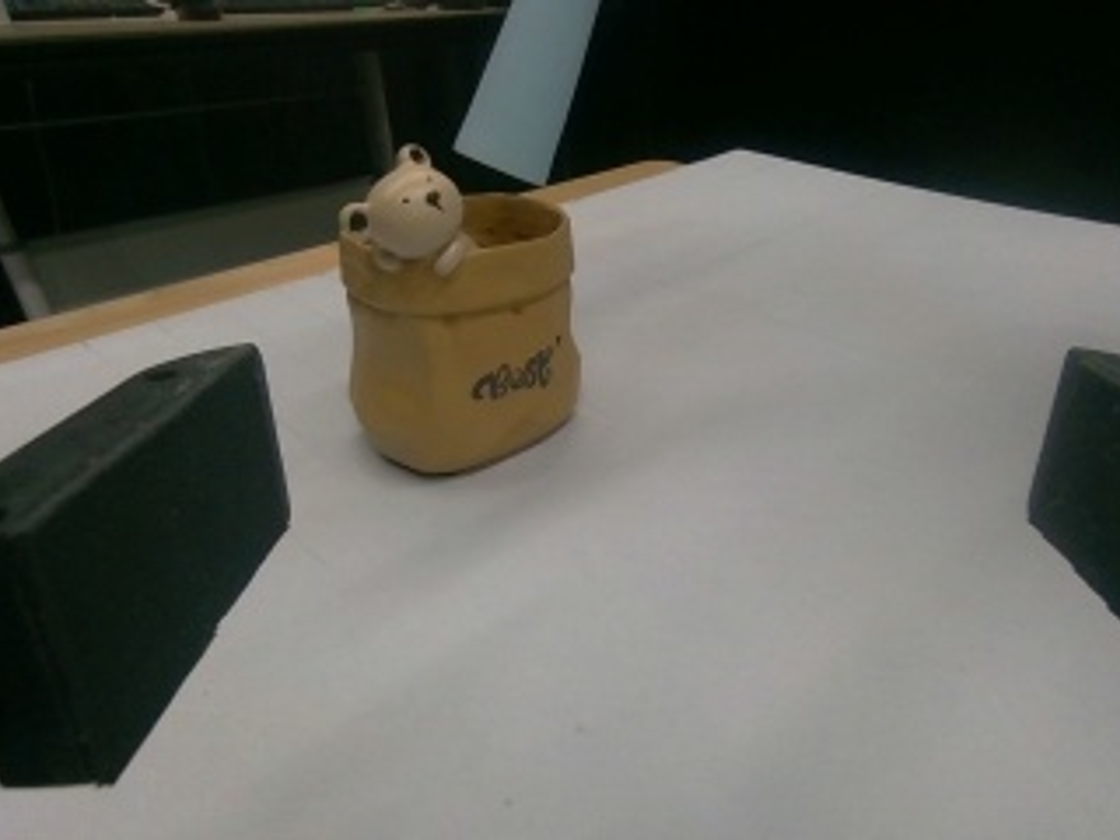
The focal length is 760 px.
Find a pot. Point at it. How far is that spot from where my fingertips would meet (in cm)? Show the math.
Where the fingertips would meet: at (654, 388), depth ~ 10.8 cm
Pot: at (463, 344), depth ~ 24.0 cm
Forward = object depth - fingertip depth = 24.0 - 10.8 = 13.2 cm
Right of the fingertips ~ -5.4 cm
Down from the fingertips ~ -2.0 cm
Straight-line distance = sqrt(forward**2 + right**2 + down**2) = sqrt(13.2**2 + (-5.4)**2 + (-2.0)**2) = 14.4 cm
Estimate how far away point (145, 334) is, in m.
0.369
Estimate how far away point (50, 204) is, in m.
1.418
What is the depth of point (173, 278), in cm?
158.1
